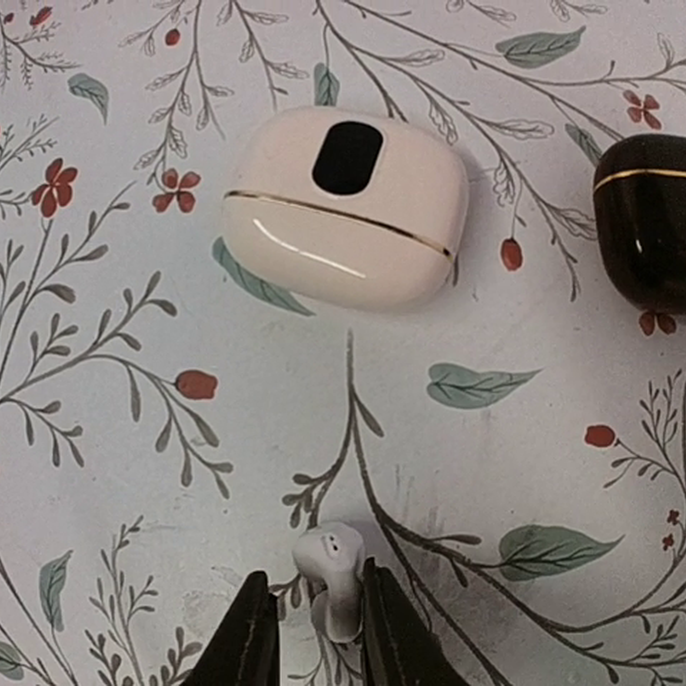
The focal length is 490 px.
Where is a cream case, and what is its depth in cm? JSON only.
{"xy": [346, 203], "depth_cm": 9.5}
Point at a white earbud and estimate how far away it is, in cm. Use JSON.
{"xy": [330, 549], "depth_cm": 9.8}
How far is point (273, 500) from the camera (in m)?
0.11
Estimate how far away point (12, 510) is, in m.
0.12
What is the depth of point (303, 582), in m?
0.11
